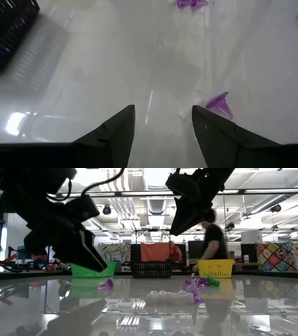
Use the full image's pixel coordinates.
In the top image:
Right or left: which way to slide the gripper toward the purple cone at (219, 104)?
1: right 2: left
Answer: 1
How far does the arm still need to advance before the fingertips are even with the purple cone at (219, 104)? Measure in centimetres.
Answer: 2.4 centimetres
